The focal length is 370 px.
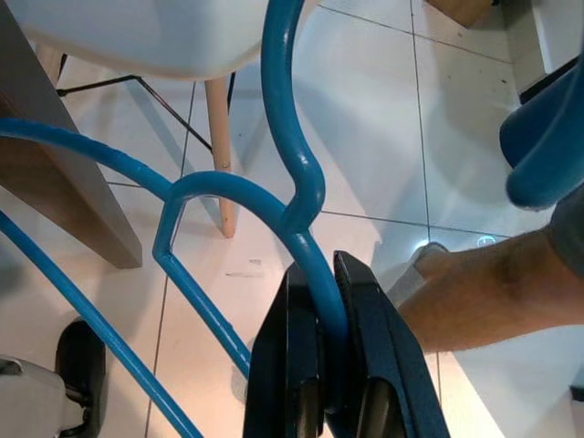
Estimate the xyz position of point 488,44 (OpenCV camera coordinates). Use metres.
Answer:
(0.561, -0.471, 1.032)

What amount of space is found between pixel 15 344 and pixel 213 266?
321mm

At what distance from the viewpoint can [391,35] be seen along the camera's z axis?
0.957m

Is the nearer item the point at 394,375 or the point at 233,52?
the point at 394,375

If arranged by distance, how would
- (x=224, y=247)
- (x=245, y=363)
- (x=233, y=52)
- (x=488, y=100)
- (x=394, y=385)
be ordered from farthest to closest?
1. (x=488, y=100)
2. (x=224, y=247)
3. (x=233, y=52)
4. (x=245, y=363)
5. (x=394, y=385)

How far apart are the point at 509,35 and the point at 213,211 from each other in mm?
1025

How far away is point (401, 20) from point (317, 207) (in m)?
1.080

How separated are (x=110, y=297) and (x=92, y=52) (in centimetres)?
43.6

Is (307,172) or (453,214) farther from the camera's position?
(453,214)

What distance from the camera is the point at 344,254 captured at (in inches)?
3.65

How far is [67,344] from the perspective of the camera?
0.560m

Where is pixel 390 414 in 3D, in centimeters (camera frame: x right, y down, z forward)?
(1.8, 3.5, 6.4)

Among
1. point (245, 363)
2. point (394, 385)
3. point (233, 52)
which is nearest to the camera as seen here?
point (394, 385)

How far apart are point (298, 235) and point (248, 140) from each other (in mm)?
720

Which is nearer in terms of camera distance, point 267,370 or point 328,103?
point 267,370

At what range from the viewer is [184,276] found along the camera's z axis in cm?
12.5

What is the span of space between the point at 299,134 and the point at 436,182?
0.883m

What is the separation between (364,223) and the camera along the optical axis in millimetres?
799

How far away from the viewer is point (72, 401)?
514 millimetres

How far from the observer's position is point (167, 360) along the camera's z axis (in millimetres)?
620

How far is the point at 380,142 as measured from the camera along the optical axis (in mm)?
868

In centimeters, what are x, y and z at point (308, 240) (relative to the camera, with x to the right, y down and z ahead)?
(0.4, 0.6, 7.6)

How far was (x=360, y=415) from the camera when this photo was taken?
67 mm
